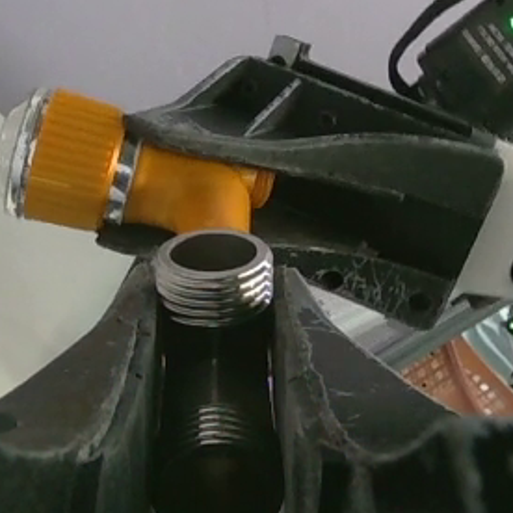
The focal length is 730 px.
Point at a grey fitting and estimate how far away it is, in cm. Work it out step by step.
Pixel: (214, 276)
Edge pixels: (157, 277), (272, 277)
Apparent size = 272 − 157 = 115 px
Real size ≈ 2.0 cm
Distance = focal length × real size / apparent size = 730 × 2.0 / 115 = 12.7 cm
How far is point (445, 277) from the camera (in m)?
0.255
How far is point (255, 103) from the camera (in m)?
0.258
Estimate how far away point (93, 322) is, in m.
0.702
